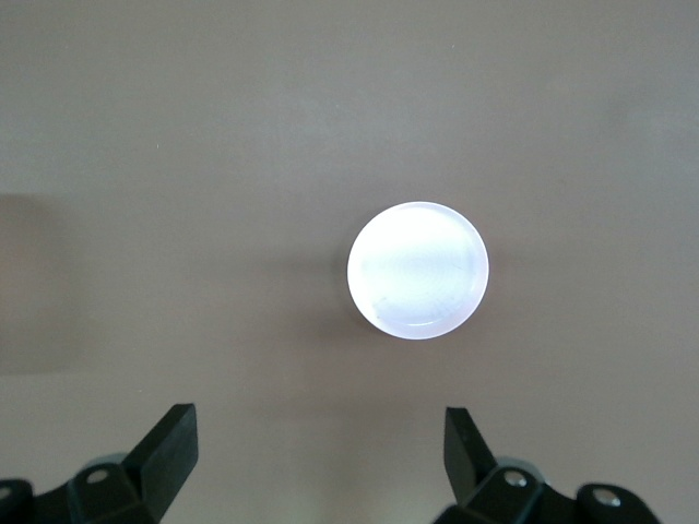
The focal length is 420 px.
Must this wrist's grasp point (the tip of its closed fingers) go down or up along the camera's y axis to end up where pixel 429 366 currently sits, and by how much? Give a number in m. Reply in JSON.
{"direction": "down", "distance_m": 0.086}

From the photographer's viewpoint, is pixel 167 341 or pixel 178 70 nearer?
pixel 178 70

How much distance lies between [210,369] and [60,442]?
0.264 m

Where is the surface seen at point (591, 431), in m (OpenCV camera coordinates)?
(0.350, 0.246, 0.613)

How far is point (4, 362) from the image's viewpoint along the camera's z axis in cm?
60.9

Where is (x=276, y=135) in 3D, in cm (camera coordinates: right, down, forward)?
(-9.7, -16.5, 54.6)

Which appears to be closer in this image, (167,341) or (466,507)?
(466,507)

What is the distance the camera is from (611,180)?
1.800 ft

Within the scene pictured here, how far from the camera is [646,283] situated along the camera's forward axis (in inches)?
22.53

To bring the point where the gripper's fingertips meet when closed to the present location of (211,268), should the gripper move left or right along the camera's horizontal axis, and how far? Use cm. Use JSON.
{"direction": "left", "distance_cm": 18.2}

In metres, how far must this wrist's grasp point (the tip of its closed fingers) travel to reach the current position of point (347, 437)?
0.498

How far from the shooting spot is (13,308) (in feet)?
1.947

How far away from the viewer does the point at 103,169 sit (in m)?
0.557

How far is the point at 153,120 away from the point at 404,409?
1.720ft

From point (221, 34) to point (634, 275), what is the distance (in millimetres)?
628

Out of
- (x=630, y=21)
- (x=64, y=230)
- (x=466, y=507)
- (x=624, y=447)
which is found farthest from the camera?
(x=624, y=447)

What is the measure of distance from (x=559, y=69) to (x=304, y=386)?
542 millimetres

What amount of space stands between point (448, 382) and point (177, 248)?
16.63 inches

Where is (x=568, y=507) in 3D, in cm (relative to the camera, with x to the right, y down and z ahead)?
(5.2, 5.8, 10.0)

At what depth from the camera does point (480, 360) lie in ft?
1.957

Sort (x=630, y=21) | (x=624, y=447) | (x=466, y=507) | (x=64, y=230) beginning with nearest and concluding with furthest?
(x=466, y=507) → (x=630, y=21) → (x=64, y=230) → (x=624, y=447)

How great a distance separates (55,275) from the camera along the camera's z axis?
0.584 m

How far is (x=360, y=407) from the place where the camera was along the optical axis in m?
0.613

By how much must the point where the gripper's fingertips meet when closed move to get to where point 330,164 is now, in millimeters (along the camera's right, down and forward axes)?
(-18, -189, 388)

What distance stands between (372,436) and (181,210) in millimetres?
420

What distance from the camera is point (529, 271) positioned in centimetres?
57.2

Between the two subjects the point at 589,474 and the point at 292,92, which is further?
the point at 589,474
